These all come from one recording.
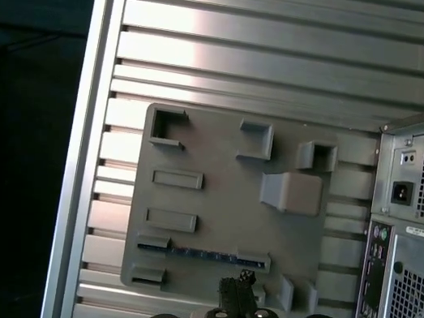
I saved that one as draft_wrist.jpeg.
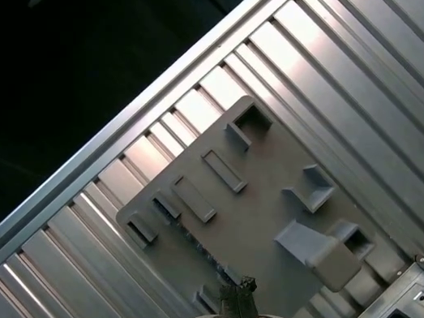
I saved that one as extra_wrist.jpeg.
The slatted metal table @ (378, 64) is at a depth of 376 millimeters.
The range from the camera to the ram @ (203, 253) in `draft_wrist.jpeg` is 350 millimeters.
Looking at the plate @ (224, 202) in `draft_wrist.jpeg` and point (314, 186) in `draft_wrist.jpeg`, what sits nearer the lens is point (314, 186) in `draft_wrist.jpeg`.
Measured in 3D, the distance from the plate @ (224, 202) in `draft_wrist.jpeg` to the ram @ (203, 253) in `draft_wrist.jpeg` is 59 millimeters.
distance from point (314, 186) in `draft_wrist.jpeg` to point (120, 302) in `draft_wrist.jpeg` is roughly 266 millimeters
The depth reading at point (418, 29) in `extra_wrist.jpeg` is 377 millimeters.
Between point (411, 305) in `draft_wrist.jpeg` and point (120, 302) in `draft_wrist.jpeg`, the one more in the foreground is point (411, 305) in `draft_wrist.jpeg`.
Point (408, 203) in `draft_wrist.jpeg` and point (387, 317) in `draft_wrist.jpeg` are 111 millimeters apart.
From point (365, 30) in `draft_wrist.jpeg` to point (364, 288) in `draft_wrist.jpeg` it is 295 millimeters.
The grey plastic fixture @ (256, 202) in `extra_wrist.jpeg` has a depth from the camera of 359 millimeters.
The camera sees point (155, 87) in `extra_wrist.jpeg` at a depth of 375 millimeters.
